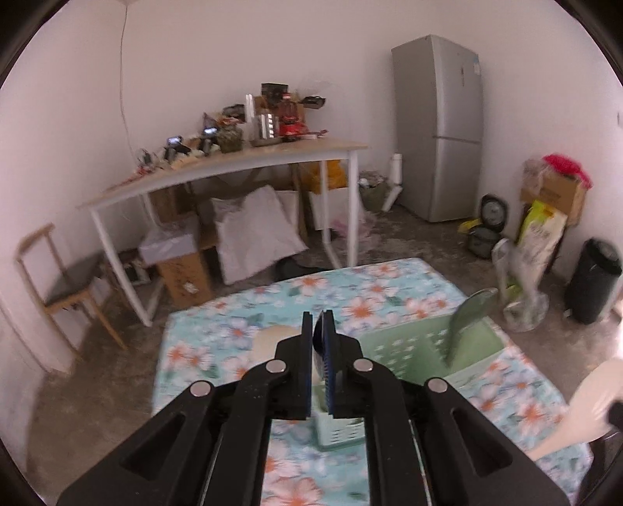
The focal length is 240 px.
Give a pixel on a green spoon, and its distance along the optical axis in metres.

469,319, 0.18 meters

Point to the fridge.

440,129

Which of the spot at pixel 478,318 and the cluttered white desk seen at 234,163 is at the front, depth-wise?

Of the spot at pixel 478,318 and the cluttered white desk seen at 234,163, the shallower in depth is the spot at pixel 478,318.

